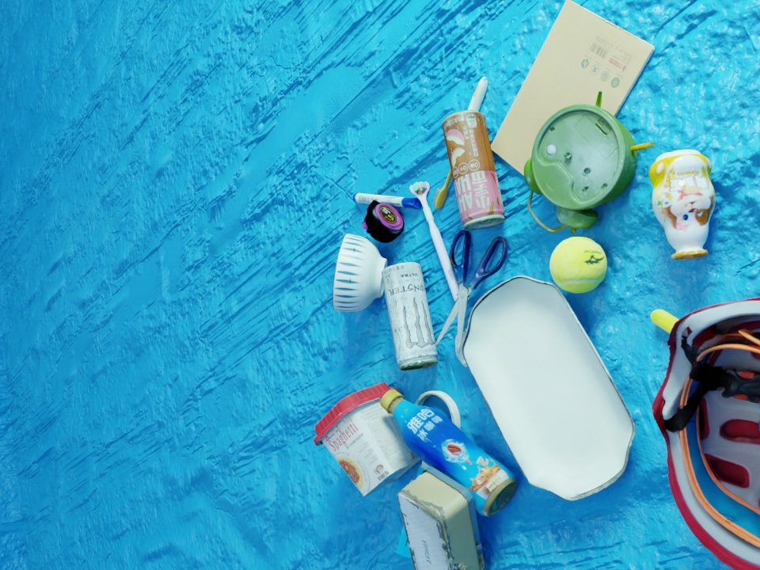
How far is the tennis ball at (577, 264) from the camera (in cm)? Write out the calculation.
Edge pixels: (549, 264), (607, 264)
Real span across the line of sight ≈ 6.7 cm
Span in pixels = 607 - 549 = 58 px
Focal length ≈ 730 px
Distance from the camera = focal length · real span / span in pixels = 730 · 6.7 / 58 = 84.3 cm
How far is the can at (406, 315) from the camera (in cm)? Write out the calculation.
Edge pixels: (399, 263), (419, 368)
Real span across the line of sight ≈ 15.1 cm
Span in pixels = √((419 - 399)² + (368 - 263)²) = 107 px
Distance from the camera = focal length · real span / span in pixels = 730 · 15.1 / 107 = 103.0 cm
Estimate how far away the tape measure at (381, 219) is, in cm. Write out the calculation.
Edge pixels: (384, 202), (384, 243)
Real span across the line of sight ≈ 5.9 cm
Span in pixels = 243 - 202 = 41 px
Distance from the camera = focal length · real span / span in pixels = 730 · 5.9 / 41 = 105.0 cm
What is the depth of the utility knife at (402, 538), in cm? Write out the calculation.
Edge pixels: (416, 466), (402, 557)
Real span across the line of sight ≈ 12.9 cm
Span in pixels = √((416 - 402)² + (557 - 466)²) = 92 px
Distance from the camera = focal length · real span / span in pixels = 730 · 12.9 / 92 = 102.4 cm
